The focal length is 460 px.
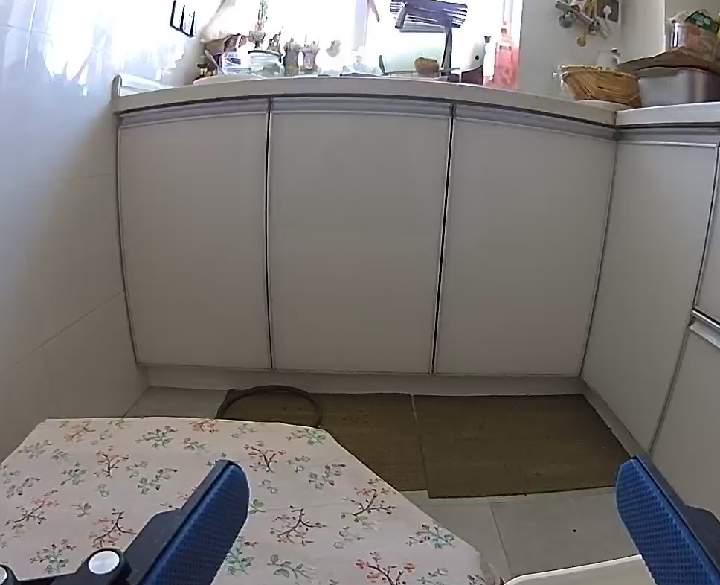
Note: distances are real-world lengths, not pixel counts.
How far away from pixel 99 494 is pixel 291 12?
1.63 metres

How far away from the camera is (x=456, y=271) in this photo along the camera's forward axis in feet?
3.41

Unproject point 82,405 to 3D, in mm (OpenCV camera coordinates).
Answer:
(-636, 229, 874)

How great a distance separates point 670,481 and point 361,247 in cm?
81.3

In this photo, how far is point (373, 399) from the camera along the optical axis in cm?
115.5

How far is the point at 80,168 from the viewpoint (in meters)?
0.85

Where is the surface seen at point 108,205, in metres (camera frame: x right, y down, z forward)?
(-0.617, -0.220, 0.986)

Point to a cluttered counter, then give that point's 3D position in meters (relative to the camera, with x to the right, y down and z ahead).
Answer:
(367, 82), at (0.004, -0.452, 0.917)

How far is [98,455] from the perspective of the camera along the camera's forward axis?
485 millimetres

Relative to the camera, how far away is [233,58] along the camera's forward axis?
1.20 m

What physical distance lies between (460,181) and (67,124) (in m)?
0.87

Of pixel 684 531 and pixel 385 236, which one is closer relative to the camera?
pixel 684 531

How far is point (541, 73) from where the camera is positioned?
1383 millimetres

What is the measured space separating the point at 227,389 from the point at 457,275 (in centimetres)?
66.9

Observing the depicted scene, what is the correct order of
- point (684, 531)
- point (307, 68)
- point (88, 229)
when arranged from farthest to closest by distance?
1. point (307, 68)
2. point (88, 229)
3. point (684, 531)

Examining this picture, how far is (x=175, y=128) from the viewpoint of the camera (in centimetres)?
96.9

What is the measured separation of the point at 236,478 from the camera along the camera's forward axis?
101 millimetres

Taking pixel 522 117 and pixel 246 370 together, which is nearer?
pixel 522 117
